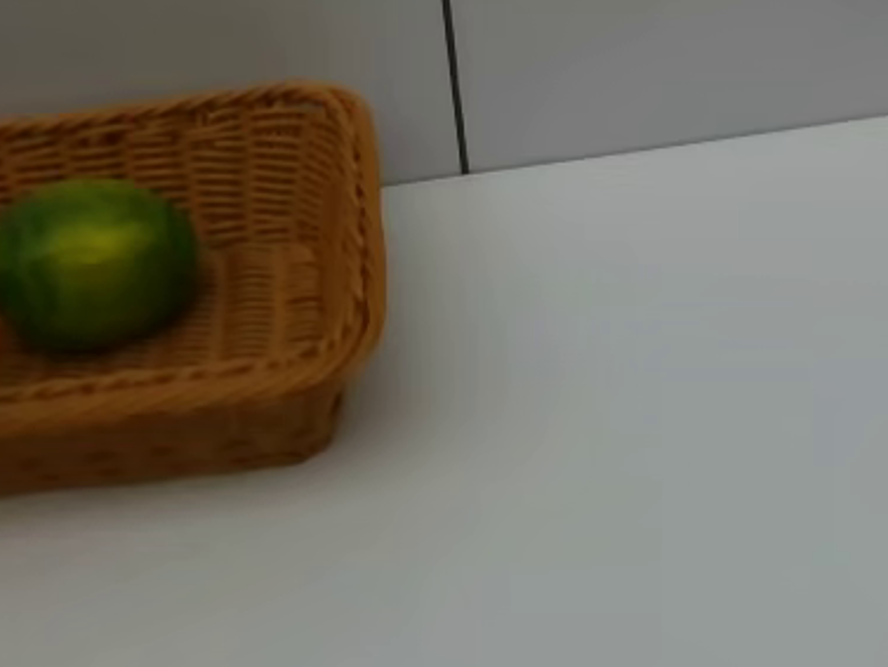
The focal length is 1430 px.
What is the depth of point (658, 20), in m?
0.634
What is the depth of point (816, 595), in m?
0.482
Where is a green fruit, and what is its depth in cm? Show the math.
Location: (90, 258)
Opposite edges: (89, 180), (89, 352)
Size in pixels = 352 − 180 = 172 px
Real size ≈ 6.6 cm
Distance = focal length × real size / size in pixels = 1430 × 6.6 / 172 = 54.9 cm
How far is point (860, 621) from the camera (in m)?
0.473
